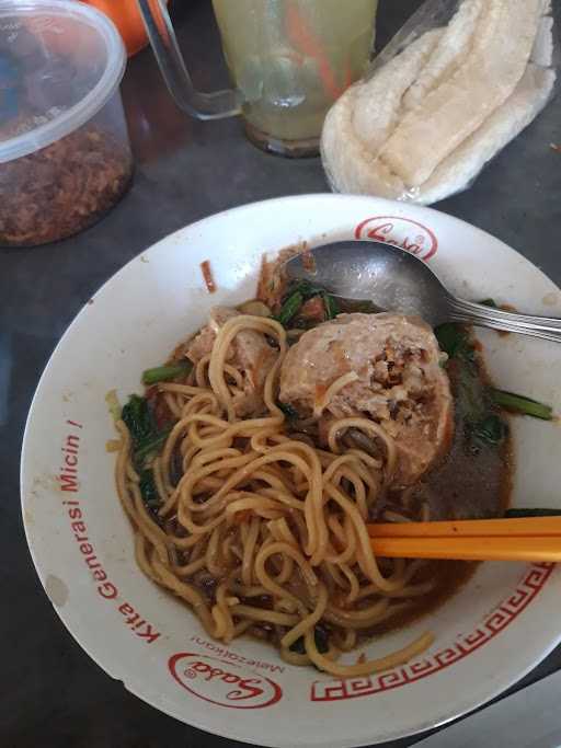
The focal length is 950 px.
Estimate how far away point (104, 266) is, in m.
0.39
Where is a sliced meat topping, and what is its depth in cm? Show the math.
Location: (375, 383)
Endpoints: (300, 337), (451, 429)
Size in the image = sqrt((451 - 300)^2 + (429 - 337)^2) = 177 px
True size ≈ 5.7 cm
Distance from the camera = focal length * true size / size in the image = 950 * 5.7 / 177 = 30.6 cm
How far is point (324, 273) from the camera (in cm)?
33.5
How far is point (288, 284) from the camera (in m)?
0.34
